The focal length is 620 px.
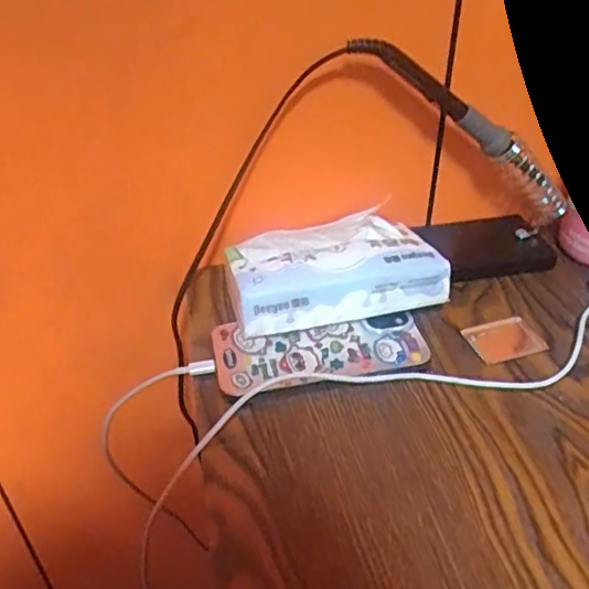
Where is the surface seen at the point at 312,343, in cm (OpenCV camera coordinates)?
(1.2, 3.3, 41.7)

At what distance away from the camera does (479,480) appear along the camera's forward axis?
345 mm

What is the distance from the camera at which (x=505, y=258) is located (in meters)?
0.49

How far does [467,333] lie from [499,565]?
165mm

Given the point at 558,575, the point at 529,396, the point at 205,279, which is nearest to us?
the point at 558,575

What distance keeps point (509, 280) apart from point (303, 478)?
0.767 feet

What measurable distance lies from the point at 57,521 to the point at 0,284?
15.22 inches

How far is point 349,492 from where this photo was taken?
1.122 ft

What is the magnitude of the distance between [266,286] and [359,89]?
0.482ft

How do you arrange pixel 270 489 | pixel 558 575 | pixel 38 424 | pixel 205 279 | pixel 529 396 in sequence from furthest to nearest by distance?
pixel 38 424, pixel 205 279, pixel 529 396, pixel 270 489, pixel 558 575

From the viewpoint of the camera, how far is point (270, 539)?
32.5 cm

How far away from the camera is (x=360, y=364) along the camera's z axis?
40.4 cm

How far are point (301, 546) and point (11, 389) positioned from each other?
44.7 centimetres

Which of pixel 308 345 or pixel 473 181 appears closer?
pixel 308 345

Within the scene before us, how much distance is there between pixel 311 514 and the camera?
332 millimetres

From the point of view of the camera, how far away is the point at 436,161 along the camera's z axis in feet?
1.57

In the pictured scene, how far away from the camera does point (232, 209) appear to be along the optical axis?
46.3 centimetres

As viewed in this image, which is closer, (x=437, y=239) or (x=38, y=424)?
(x=437, y=239)

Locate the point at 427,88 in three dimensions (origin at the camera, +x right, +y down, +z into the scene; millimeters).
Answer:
(93, -145, 433)

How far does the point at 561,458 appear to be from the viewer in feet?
1.16

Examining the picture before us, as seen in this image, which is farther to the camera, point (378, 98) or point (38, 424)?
point (38, 424)

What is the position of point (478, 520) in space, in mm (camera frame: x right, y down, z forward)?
(97, 119, 326)
